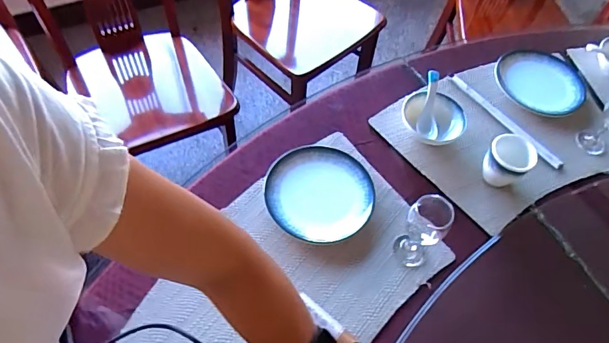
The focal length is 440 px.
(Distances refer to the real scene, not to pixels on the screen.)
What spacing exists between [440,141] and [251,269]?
0.50 meters

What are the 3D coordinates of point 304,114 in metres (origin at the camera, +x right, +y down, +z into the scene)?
(0.001, -0.109, 0.834)

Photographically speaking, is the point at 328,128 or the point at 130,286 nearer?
the point at 130,286

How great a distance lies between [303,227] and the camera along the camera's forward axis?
26.82 inches

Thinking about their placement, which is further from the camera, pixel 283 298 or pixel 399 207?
pixel 399 207

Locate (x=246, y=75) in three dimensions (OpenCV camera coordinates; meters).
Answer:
(-0.237, -0.396, 1.815)

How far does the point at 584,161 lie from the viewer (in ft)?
2.70

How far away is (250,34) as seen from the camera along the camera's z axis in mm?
1515

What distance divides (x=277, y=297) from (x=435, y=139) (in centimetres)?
49.4

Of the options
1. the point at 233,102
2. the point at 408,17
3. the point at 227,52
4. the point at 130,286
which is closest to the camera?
the point at 130,286

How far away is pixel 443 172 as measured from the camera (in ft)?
2.56

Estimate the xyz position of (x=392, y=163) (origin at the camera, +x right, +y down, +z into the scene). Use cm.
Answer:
(16.1, -1.5, 80.3)

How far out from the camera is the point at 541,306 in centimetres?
75.5

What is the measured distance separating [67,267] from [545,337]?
0.75 m

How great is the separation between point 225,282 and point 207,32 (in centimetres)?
188.2

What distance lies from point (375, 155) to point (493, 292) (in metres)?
0.32

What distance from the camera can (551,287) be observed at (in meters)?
0.74

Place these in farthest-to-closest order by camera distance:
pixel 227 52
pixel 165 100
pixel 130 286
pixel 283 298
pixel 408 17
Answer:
pixel 408 17 → pixel 165 100 → pixel 227 52 → pixel 130 286 → pixel 283 298

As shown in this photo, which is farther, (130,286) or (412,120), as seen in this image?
(412,120)

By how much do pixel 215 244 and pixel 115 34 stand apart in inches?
46.97

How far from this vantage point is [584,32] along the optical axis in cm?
100.8

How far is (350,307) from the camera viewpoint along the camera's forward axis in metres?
0.64

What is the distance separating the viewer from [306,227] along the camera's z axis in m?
0.68
